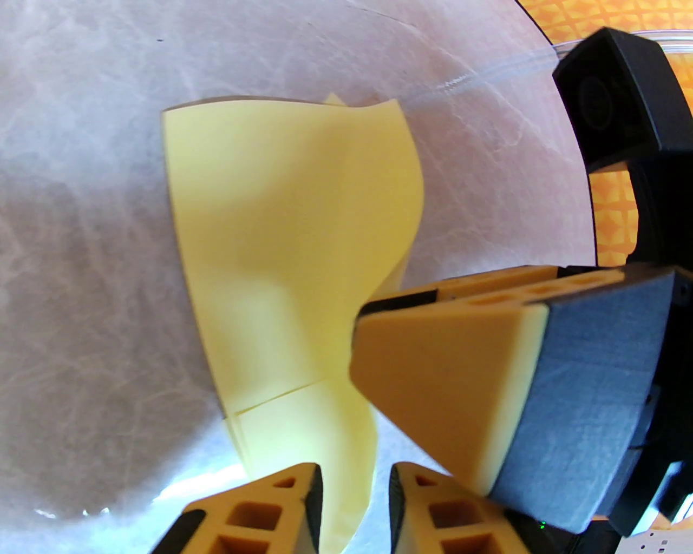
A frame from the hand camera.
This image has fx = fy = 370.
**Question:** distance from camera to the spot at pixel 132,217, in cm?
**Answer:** approx. 8.8cm

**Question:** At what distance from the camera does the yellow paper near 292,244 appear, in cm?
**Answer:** approx. 12.4cm

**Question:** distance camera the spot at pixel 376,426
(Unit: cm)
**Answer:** approx. 15.2cm

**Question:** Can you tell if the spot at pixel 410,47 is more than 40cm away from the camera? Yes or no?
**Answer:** no

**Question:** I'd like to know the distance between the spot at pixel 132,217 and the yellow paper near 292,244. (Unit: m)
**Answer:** approx. 0.056m

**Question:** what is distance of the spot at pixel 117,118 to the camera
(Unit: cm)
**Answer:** approx. 8.1cm

